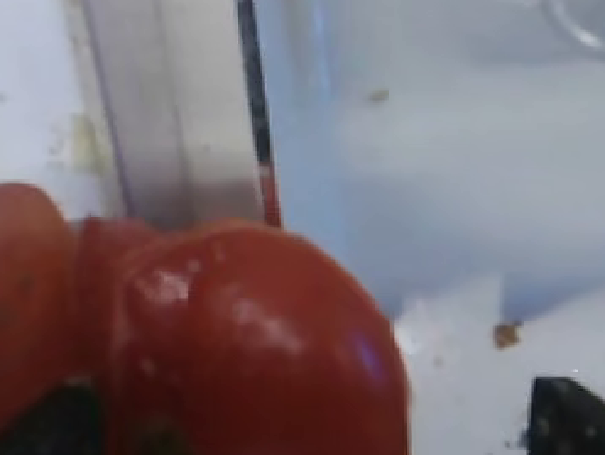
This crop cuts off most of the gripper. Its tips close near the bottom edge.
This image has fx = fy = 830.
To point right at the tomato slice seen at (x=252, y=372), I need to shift 9 mm left and 15 mm up.
